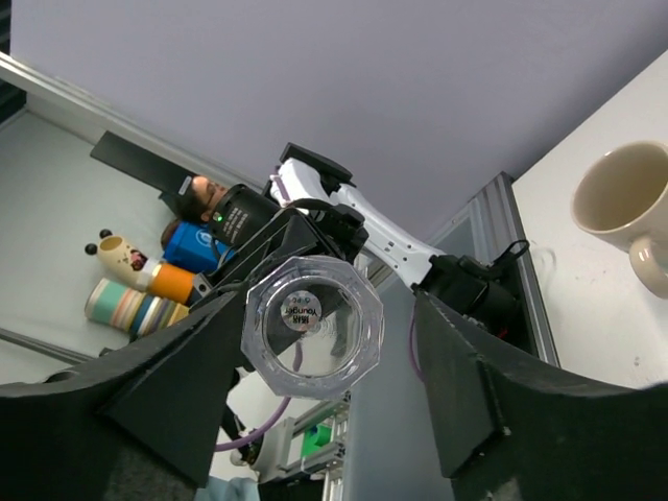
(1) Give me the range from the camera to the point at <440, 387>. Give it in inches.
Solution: 4.2 inches
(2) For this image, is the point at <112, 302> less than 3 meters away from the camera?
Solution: Yes
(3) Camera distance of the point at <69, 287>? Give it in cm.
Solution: 240.3 centimeters
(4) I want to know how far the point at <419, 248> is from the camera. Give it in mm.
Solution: 565 millimeters
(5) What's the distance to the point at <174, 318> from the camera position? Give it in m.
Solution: 2.426 meters
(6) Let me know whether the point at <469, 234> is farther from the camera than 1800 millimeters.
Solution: No
